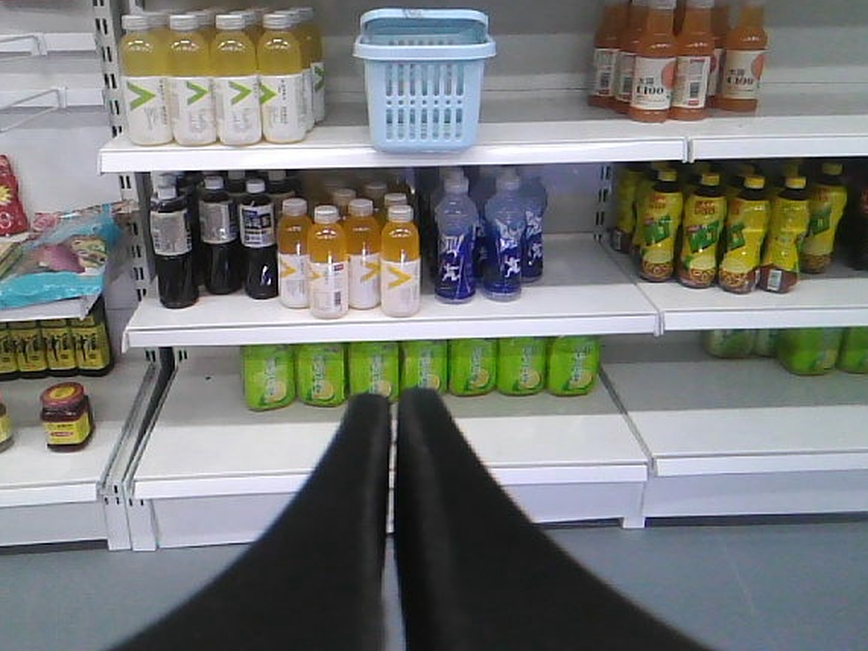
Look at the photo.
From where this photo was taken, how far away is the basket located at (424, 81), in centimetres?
104.1 cm.
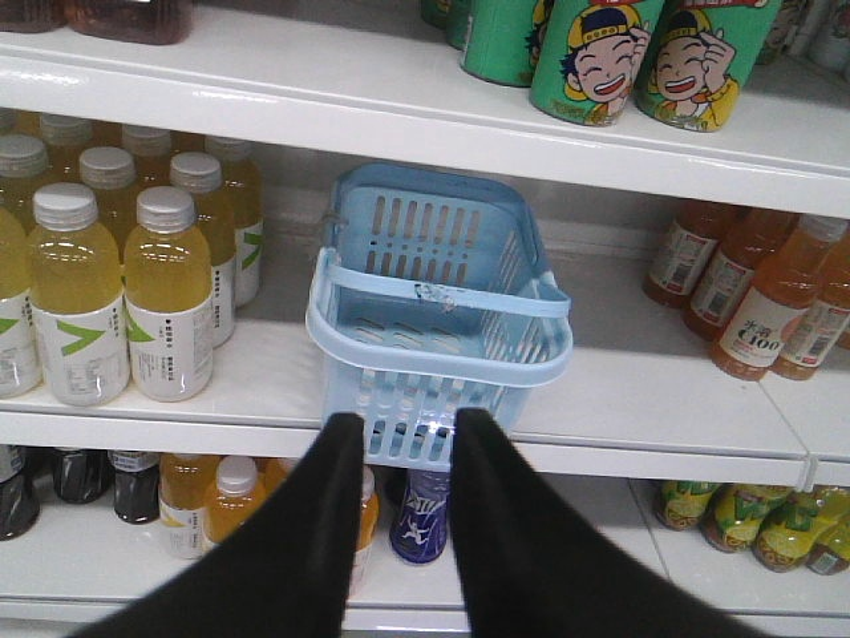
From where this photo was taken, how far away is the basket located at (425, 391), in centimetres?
48.5 cm.
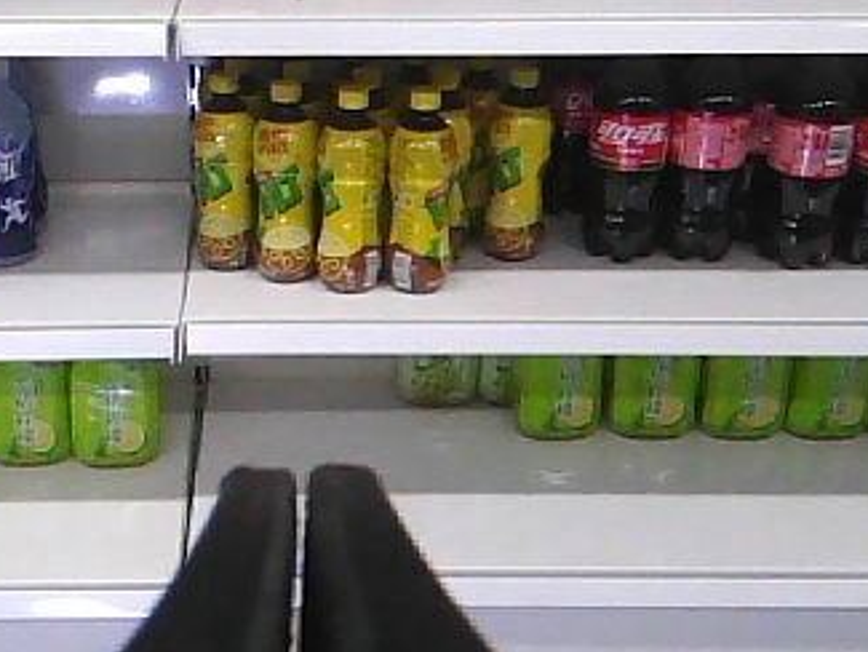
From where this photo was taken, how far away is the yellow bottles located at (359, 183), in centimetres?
127.5 cm.
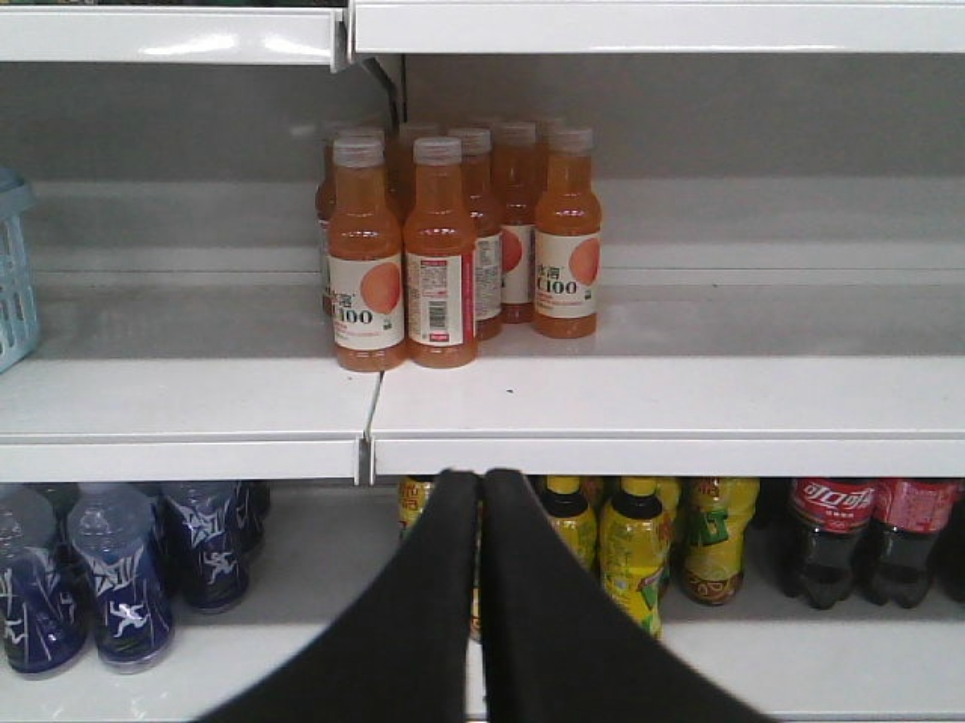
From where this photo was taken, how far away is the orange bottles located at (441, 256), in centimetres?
62.5 cm.
